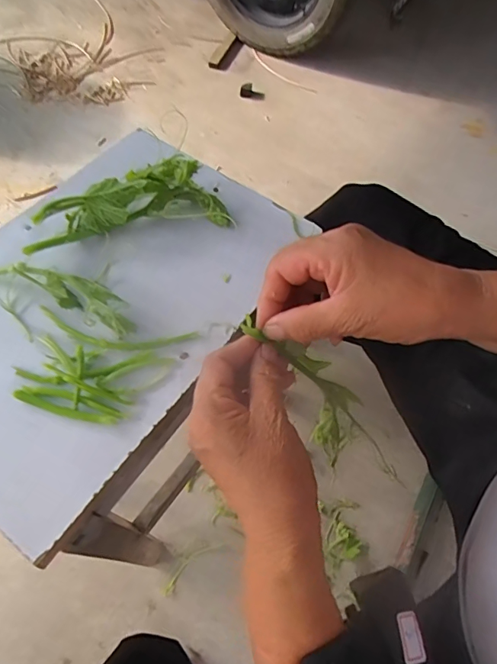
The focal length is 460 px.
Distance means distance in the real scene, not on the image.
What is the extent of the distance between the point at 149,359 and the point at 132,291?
0.070 meters

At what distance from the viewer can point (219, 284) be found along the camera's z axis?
1.352 ft

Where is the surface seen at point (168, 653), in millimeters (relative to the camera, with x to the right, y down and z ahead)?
(-71, 286, 409)

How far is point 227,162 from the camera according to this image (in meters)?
1.114

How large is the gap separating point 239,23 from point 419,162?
65.0 cm

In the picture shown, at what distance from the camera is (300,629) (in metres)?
0.229

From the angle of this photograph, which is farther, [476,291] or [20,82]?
[20,82]

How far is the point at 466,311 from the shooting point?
0.259 meters

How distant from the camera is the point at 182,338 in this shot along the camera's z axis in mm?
386

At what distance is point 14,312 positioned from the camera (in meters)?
0.397

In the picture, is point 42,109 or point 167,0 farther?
point 167,0

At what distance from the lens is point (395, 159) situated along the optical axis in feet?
3.682

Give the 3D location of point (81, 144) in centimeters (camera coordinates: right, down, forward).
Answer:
(-40.6, -45.6, 112.0)

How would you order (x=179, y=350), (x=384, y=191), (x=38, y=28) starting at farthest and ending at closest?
(x=38, y=28) > (x=384, y=191) > (x=179, y=350)

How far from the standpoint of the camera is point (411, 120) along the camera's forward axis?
3.985 feet

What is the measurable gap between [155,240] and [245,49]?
1.122m

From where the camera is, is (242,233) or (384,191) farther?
(384,191)

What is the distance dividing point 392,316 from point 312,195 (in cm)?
84.1

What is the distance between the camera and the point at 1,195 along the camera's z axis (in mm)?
1043

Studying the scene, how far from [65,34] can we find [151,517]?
4.606ft

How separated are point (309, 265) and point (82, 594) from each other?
25.48 inches

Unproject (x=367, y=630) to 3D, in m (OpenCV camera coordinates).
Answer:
(0.063, 0.160, 0.246)

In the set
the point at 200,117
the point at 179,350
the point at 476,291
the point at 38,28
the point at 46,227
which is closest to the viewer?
the point at 476,291
